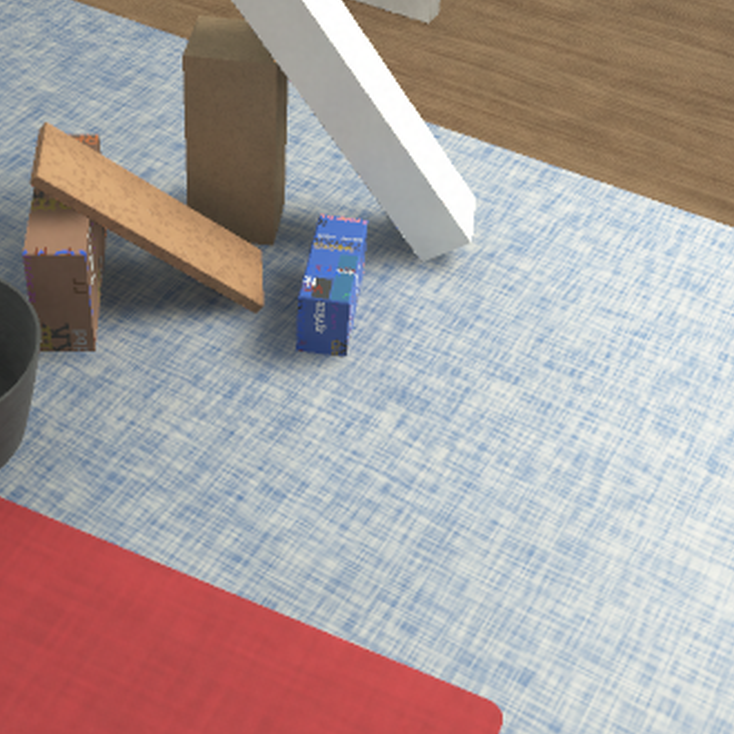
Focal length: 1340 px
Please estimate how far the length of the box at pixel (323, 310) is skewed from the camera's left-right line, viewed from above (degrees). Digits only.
82
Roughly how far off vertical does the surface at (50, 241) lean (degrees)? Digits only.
90
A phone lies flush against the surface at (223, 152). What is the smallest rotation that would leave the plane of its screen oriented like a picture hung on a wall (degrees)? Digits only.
0
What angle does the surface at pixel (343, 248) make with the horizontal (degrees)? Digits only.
0
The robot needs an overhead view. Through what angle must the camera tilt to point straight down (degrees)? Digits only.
46
